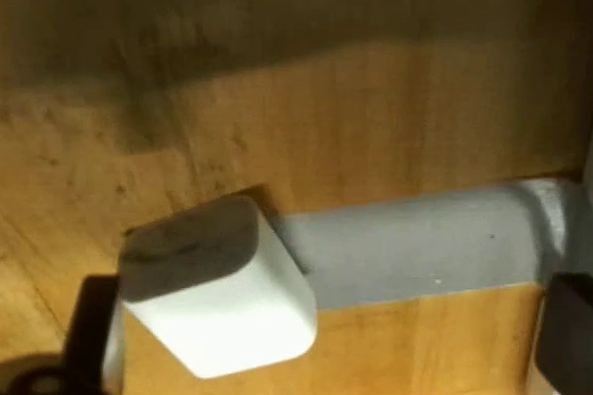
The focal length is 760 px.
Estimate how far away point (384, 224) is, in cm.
21.4
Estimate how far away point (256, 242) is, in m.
0.188
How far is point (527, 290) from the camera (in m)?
0.236
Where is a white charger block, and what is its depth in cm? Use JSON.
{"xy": [214, 287], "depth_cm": 19.1}
